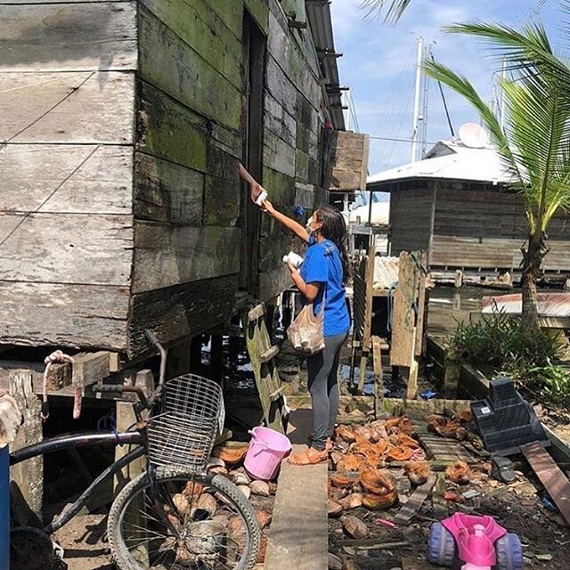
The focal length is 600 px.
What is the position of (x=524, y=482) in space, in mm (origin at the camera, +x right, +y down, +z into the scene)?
(2019, 1665, 5082)

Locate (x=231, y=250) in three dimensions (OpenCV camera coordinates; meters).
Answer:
(-0.44, -0.28, 4.92)

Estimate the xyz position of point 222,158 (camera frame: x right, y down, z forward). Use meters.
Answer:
(-0.47, -0.94, 4.49)

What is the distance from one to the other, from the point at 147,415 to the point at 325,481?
81.7 inches

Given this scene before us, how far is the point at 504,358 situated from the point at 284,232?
132 inches

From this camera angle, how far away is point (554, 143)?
7219 mm

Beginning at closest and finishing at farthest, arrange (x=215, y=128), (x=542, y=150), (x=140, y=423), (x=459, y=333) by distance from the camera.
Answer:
(x=140, y=423) → (x=215, y=128) → (x=542, y=150) → (x=459, y=333)

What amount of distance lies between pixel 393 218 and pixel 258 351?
815 inches

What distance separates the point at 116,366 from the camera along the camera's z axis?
3127 millimetres

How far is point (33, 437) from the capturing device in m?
3.27

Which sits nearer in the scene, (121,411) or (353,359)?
(121,411)

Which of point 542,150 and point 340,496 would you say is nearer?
point 340,496

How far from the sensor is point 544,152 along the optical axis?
24.2 feet

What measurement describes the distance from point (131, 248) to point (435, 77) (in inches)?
246

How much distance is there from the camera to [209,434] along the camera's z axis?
3.13 metres

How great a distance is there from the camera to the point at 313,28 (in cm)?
932

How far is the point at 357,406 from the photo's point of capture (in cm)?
732

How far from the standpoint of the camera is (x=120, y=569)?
3.25m

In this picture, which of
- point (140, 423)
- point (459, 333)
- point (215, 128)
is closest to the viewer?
point (140, 423)

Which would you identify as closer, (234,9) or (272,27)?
(234,9)

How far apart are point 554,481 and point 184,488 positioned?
2.99m

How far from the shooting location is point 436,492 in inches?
193

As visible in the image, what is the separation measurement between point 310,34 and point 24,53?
6.85 metres
